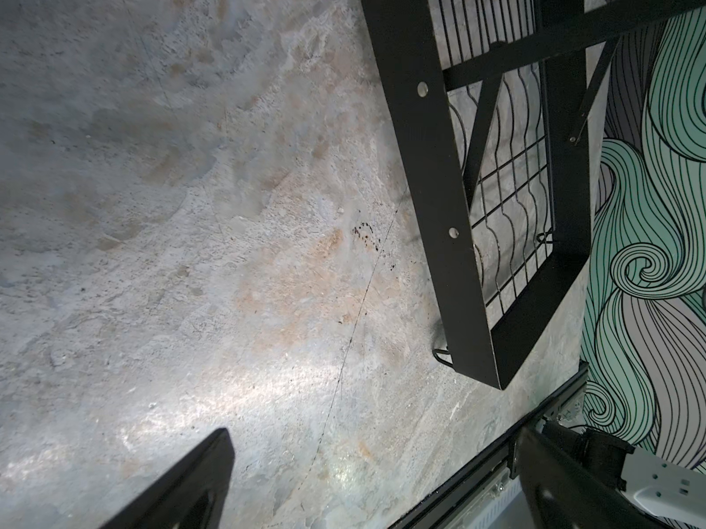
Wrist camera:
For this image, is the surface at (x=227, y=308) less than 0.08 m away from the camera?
no
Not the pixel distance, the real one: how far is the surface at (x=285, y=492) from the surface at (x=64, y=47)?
Roughly 0.274 m in a straight line.
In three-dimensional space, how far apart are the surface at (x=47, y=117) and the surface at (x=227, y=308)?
About 0.113 m, straight-line.
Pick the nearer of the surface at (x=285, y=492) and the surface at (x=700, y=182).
The nearer one is the surface at (x=285, y=492).
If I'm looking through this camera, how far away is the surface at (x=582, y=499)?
I'd estimate 0.062 m.
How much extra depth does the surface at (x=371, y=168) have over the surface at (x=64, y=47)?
The surface at (x=371, y=168) sits 0.102 m further back.
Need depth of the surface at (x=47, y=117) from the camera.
Approximately 0.140 m.
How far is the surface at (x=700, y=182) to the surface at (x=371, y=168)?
Somewhere around 0.725 m.
